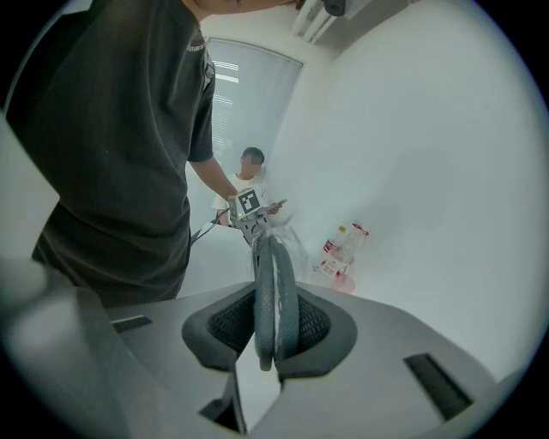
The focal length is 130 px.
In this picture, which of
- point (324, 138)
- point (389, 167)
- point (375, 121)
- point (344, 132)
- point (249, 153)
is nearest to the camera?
point (389, 167)

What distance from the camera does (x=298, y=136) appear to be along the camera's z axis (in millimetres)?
961

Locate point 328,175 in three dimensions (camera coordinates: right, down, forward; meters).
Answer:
(0.305, -0.231, 0.665)

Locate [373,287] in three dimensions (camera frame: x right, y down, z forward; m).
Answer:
(0.330, 0.231, 0.331)

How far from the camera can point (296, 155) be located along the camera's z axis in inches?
40.16

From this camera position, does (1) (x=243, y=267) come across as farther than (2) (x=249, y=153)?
No

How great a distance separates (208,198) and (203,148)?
1.20 metres

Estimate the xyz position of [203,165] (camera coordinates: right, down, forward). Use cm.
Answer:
(-21.9, -16.3, 36.8)

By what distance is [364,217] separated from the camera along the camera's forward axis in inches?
17.09

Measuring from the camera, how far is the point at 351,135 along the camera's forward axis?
52.2 cm

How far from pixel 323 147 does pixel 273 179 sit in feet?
2.31

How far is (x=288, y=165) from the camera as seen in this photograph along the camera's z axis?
1122mm

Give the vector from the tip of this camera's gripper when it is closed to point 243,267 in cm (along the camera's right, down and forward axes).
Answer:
(-10.3, 13.5, 35.0)

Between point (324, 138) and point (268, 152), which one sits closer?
point (324, 138)

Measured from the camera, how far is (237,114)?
42.61 inches

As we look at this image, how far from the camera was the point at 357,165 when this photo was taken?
49.6 cm

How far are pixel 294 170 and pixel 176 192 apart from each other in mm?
965

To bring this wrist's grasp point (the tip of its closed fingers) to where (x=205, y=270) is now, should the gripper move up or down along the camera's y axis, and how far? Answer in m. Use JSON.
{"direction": "down", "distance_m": 0.123}

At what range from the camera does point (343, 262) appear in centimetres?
43.8

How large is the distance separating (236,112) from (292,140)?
64.7 centimetres

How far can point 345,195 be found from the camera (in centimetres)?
54.6

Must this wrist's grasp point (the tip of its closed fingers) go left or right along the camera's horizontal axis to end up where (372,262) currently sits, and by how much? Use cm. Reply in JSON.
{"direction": "right", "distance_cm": 34.4}

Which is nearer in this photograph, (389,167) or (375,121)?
(389,167)

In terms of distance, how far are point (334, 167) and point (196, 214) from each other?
1513mm

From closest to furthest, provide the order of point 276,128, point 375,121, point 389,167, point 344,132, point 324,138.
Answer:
1. point 389,167
2. point 375,121
3. point 344,132
4. point 324,138
5. point 276,128

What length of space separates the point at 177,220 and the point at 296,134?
1143 millimetres

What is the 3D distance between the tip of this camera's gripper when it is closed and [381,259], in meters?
0.43
